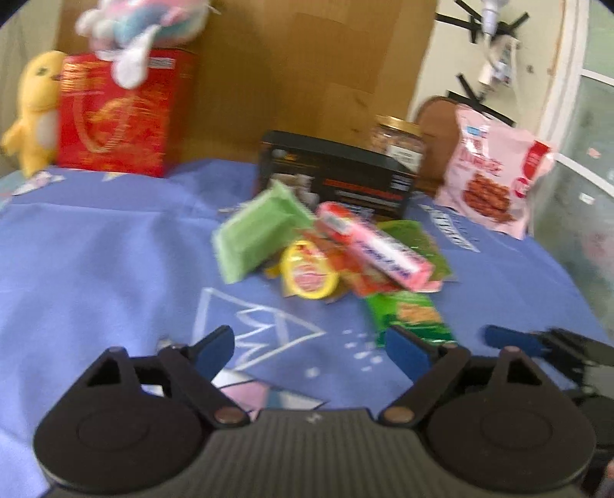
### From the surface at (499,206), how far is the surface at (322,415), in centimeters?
58.0 cm

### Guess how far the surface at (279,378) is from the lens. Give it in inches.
6.5 in

